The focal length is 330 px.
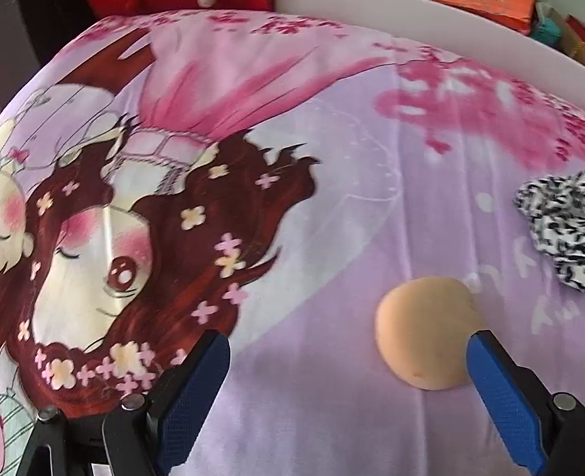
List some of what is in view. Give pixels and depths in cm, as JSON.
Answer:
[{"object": "cartoon-print sheet", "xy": [326, 176], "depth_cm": 17.5}, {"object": "peach sponge puff", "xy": [426, 332], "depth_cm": 11.8}]

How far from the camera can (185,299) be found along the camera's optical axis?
14.3 cm

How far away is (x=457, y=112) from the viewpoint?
206 millimetres

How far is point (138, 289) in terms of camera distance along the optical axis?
0.145m

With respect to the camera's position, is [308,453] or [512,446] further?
[308,453]

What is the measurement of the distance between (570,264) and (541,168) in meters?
0.090

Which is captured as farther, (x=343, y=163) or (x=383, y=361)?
(x=343, y=163)

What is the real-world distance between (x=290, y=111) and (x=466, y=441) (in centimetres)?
20.7

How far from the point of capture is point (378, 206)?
0.165 metres

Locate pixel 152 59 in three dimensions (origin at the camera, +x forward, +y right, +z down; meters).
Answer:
(0.240, -0.127, -0.152)

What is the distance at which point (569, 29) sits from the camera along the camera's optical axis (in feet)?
1.009

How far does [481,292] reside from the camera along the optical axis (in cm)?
14.1

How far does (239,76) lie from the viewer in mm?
224

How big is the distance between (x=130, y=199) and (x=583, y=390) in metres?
0.267

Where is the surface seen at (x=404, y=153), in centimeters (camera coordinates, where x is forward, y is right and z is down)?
(18.4, 6.5, -5.0)

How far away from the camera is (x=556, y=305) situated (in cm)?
13.5

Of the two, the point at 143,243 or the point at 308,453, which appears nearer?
the point at 308,453

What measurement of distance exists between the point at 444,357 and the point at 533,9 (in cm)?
34.3
